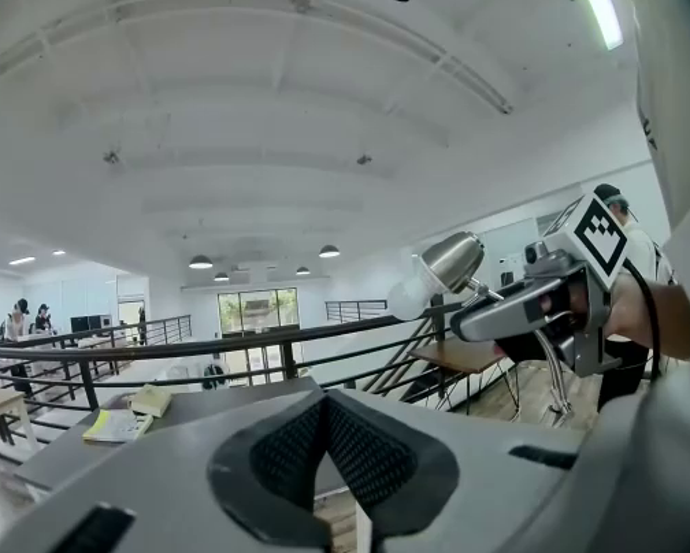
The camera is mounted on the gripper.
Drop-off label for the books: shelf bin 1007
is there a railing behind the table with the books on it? Yes, there's a dark railing behind that table.
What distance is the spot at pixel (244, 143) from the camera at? Approx. 2.80 meters
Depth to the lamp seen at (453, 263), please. Approx. 0.22 meters
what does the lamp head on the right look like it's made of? It looks like brushed metal.
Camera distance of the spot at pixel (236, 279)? Approx. 6.91 meters
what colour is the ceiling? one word White
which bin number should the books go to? The books should go to shelf bin 1007.
